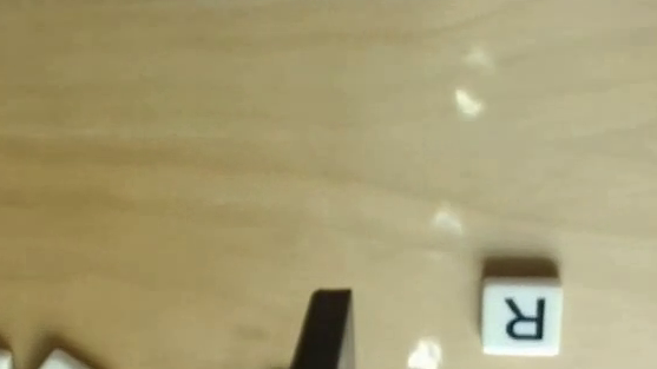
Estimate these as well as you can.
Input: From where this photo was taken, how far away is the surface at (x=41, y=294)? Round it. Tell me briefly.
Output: It's about 21 cm away.
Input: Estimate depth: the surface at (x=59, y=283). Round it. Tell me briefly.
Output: I'd estimate 21 cm.
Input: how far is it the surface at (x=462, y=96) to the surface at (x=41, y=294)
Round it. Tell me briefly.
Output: The distance is about 11 cm.
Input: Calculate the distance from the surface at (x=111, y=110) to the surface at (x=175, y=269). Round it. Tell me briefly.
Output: About 4 cm.
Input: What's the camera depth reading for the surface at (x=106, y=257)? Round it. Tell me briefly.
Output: 21 cm from the camera.
